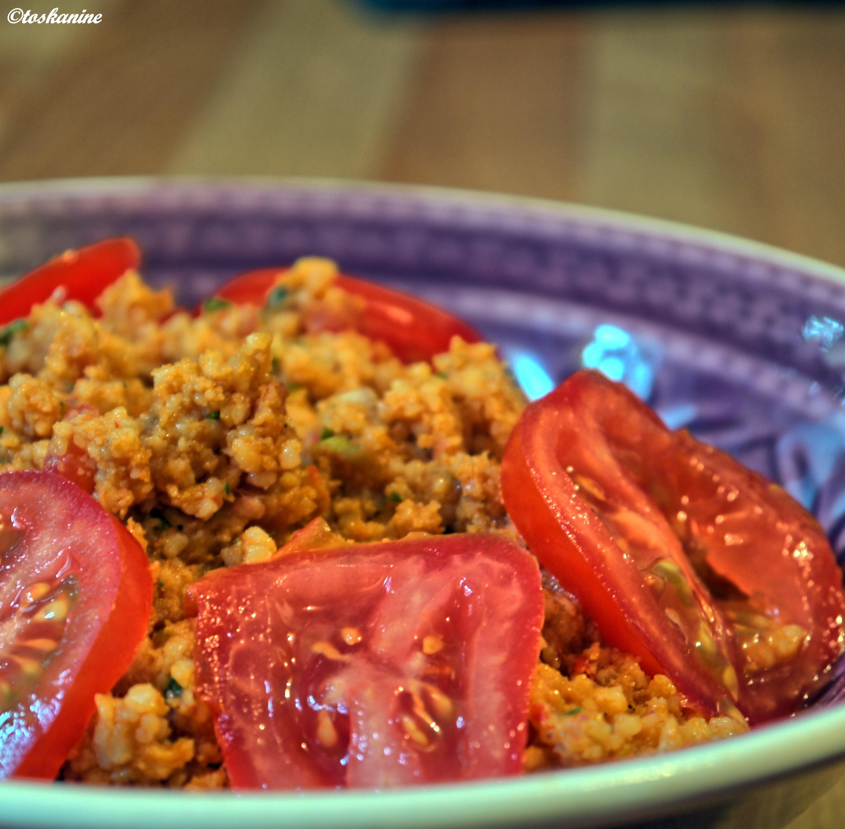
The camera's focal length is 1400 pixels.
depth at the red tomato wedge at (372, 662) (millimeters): 164
